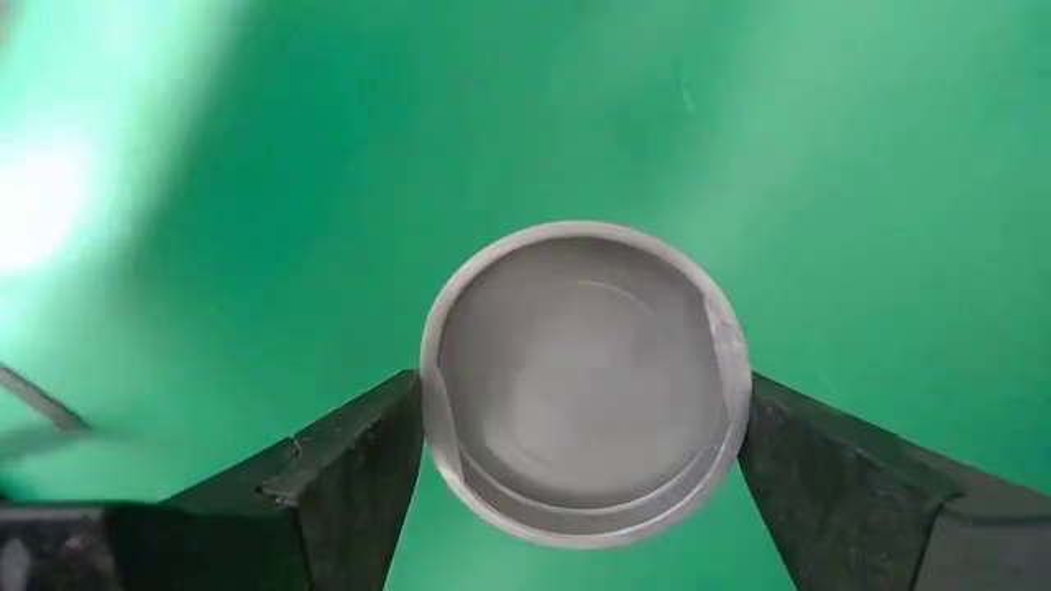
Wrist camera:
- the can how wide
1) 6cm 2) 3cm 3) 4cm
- 1
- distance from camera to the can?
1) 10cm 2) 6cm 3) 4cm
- 1
